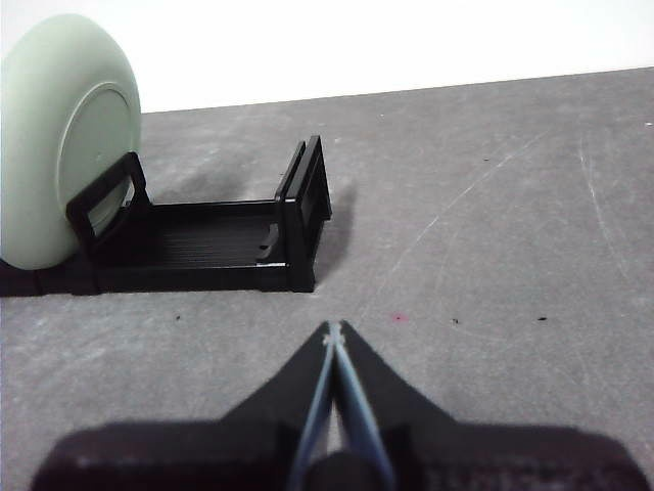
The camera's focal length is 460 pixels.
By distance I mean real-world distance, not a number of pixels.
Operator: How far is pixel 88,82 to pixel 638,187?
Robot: Roughly 45.3 cm in a straight line.
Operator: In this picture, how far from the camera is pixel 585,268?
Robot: It's roughly 32.8 cm from the lens.
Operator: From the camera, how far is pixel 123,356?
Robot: The camera is 31.0 cm from pixel 123,356.
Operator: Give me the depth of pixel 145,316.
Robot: Depth: 34.2 cm.
